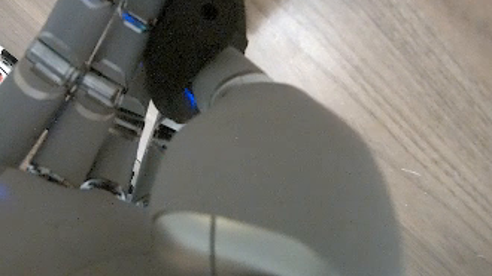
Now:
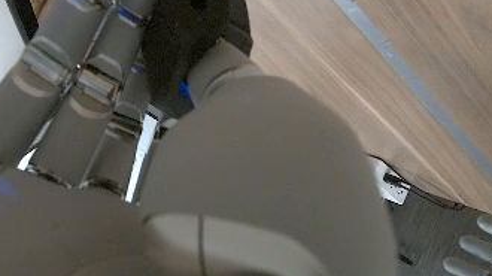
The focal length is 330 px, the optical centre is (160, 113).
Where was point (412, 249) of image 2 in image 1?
out of view
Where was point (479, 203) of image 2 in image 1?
out of view
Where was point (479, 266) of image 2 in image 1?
out of view
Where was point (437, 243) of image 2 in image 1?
out of view
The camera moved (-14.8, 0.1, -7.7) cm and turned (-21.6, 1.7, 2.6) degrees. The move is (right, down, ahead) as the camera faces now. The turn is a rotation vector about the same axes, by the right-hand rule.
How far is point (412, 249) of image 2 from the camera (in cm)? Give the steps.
Same point in image 1: out of view, so can't triangulate
Estimated depth ≈ 164.4 cm
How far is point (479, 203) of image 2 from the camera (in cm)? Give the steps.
Same point in image 1: out of view, so can't triangulate
Estimated depth ≈ 60.5 cm
